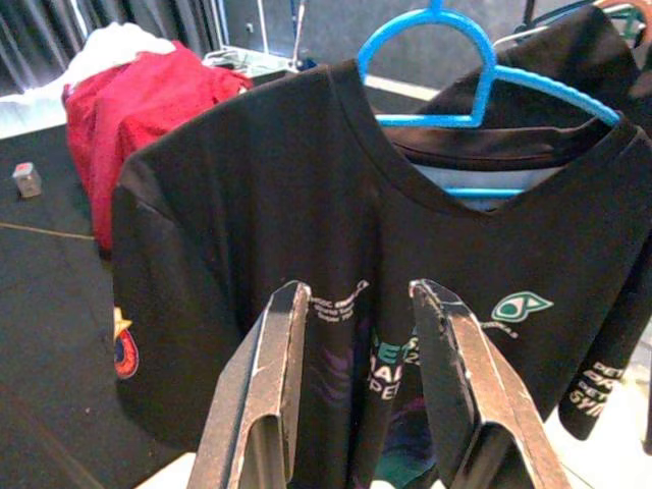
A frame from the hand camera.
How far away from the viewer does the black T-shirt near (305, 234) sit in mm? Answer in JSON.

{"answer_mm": 279}

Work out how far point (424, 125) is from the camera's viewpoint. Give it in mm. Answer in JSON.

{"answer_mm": 267}

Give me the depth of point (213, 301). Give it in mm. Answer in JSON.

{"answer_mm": 285}

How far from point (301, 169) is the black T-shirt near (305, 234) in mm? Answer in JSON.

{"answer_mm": 47}

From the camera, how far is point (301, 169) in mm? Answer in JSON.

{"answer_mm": 254}

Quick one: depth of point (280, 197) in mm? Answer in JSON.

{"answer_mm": 263}

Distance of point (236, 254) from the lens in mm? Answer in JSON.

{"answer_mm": 283}

